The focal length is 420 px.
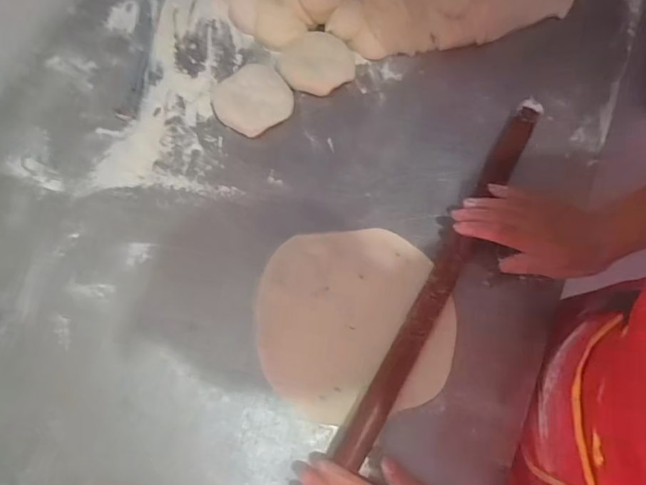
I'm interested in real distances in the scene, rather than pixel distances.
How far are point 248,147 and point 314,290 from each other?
0.704 ft

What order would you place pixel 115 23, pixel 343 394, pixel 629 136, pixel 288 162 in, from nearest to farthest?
pixel 343 394 < pixel 288 162 < pixel 115 23 < pixel 629 136

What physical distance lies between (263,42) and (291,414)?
1.627 feet

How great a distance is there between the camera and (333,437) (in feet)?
1.432

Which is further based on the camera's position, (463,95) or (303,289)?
(463,95)

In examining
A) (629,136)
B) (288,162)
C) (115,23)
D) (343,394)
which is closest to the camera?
(343,394)

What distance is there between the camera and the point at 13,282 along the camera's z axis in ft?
1.604

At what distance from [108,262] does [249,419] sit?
24.5 centimetres

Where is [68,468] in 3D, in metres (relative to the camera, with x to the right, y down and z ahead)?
(-0.258, 0.229, 0.429)

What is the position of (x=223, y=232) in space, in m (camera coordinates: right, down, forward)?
(-0.122, -0.013, 0.519)

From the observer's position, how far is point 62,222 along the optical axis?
1.697 ft

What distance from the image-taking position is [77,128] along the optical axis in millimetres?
566

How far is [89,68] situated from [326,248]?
42.9 cm

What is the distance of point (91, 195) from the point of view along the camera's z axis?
531 millimetres

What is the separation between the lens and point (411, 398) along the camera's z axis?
0.441 metres

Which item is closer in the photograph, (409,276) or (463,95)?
(409,276)

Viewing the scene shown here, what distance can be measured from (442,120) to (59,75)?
1.746ft

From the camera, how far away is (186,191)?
1.763ft

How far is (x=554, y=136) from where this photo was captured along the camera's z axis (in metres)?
0.554

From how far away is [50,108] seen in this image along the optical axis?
1.887 ft

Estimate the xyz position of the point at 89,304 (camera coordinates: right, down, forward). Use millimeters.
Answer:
(-265, 71, 481)

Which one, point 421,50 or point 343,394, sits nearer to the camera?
point 343,394

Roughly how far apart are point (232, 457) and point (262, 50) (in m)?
0.527
